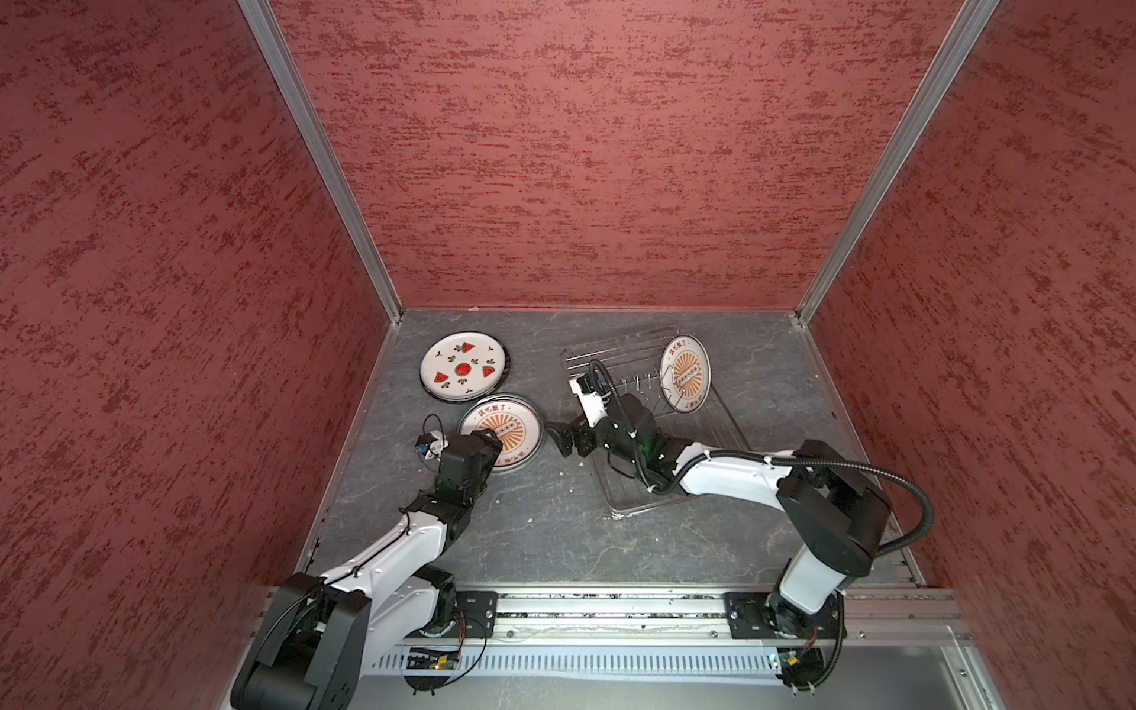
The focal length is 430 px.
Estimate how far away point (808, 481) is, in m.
0.518
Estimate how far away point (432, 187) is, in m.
0.987
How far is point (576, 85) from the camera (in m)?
0.815
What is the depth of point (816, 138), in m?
0.905
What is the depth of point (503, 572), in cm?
79.9
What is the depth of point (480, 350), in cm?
111.8
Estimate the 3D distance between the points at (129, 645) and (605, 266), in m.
1.067
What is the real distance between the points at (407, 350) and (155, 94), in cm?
69.2
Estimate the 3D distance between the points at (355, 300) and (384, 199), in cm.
26.0
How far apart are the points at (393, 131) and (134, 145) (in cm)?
43.9
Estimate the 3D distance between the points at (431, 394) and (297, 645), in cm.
62.9
